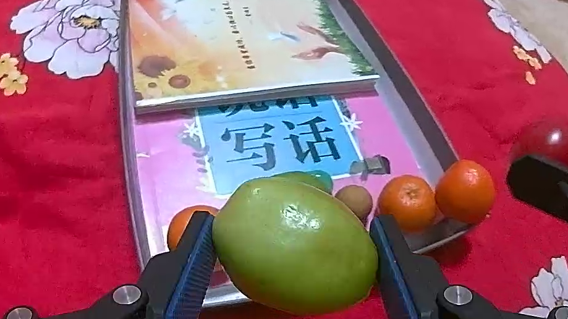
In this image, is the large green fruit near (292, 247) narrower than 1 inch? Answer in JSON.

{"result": false}

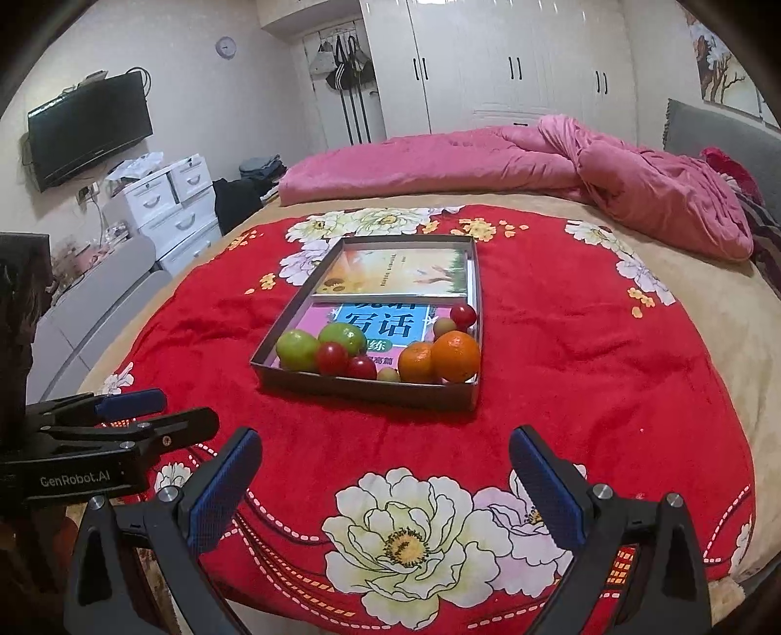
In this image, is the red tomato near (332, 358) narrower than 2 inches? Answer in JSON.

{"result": true}

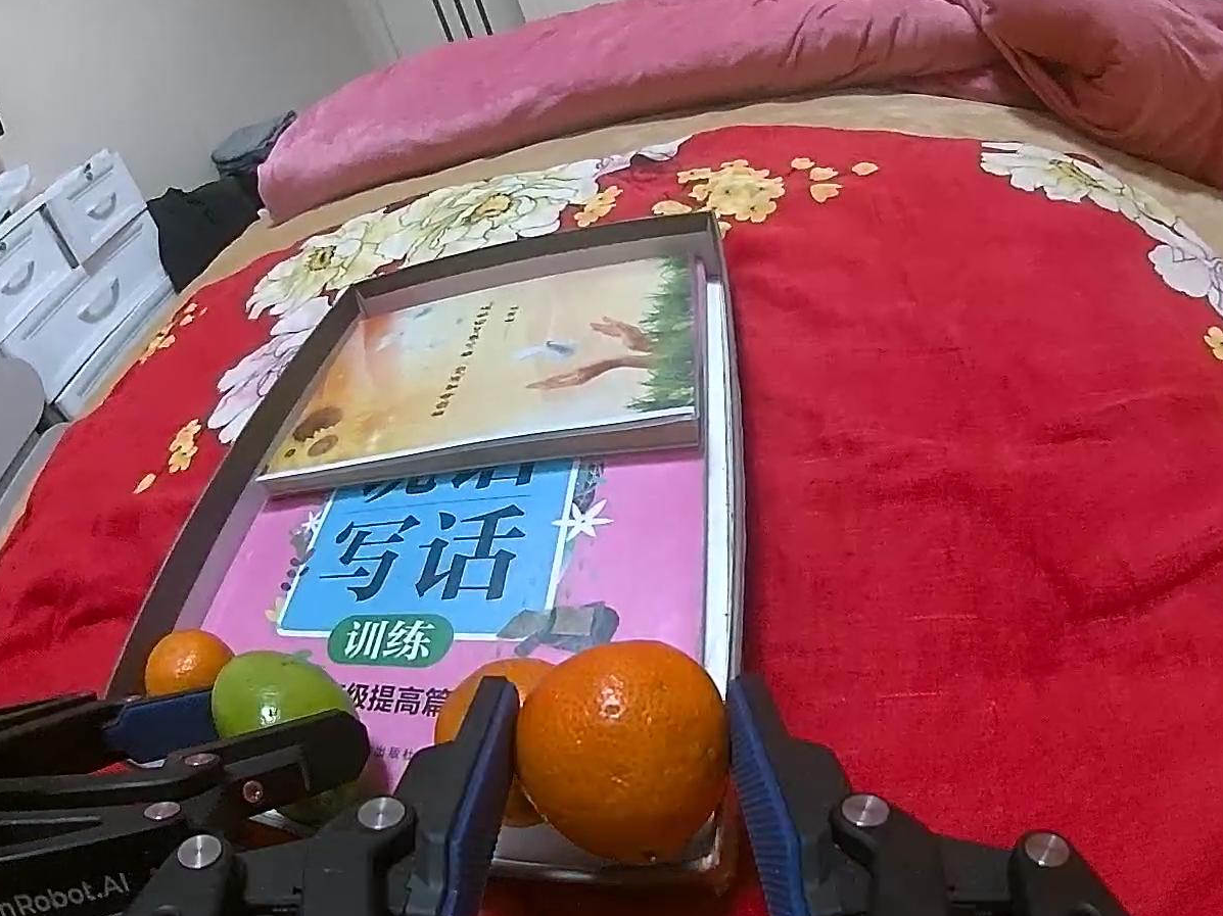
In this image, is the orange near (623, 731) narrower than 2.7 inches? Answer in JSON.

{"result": true}

